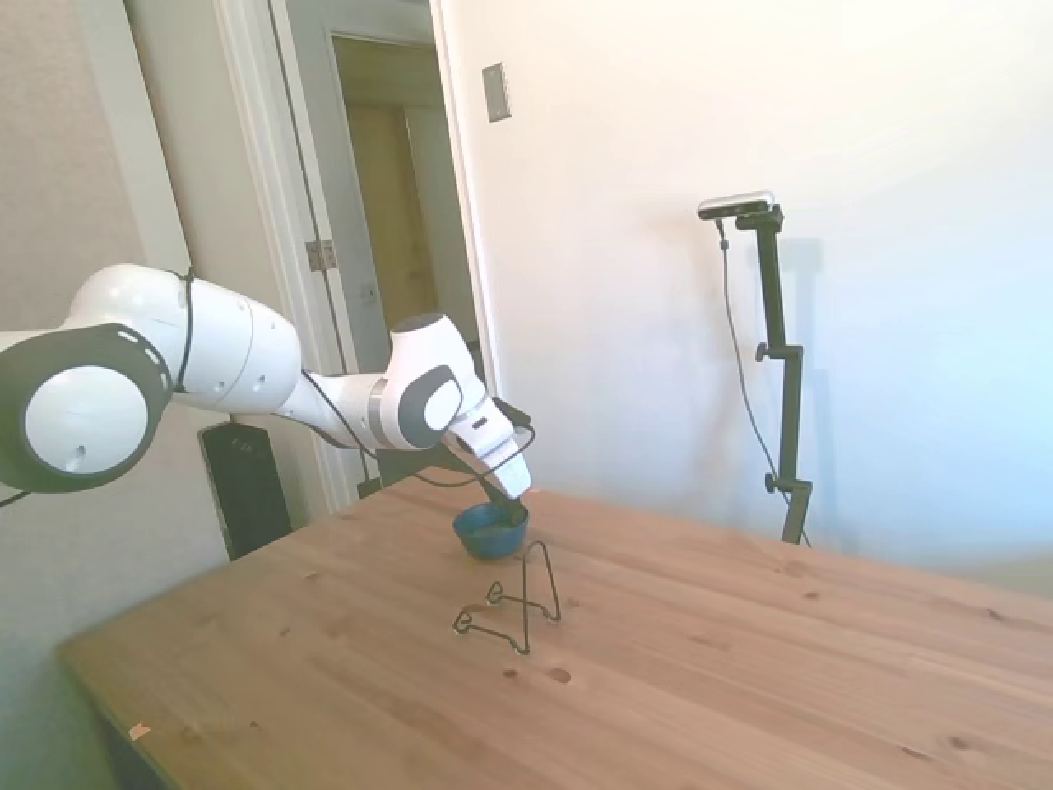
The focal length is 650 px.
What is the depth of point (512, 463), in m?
0.84
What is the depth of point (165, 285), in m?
0.51
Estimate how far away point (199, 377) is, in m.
0.53
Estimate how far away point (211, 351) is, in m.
0.53
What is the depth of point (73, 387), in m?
0.40
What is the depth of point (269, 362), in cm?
57.5
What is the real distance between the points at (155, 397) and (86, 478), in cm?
6.8
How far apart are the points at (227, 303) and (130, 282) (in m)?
0.07
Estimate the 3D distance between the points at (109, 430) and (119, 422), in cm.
0.8
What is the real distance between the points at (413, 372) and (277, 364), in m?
0.21
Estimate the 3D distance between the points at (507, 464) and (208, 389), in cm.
39.5
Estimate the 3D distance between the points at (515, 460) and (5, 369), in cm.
55.4
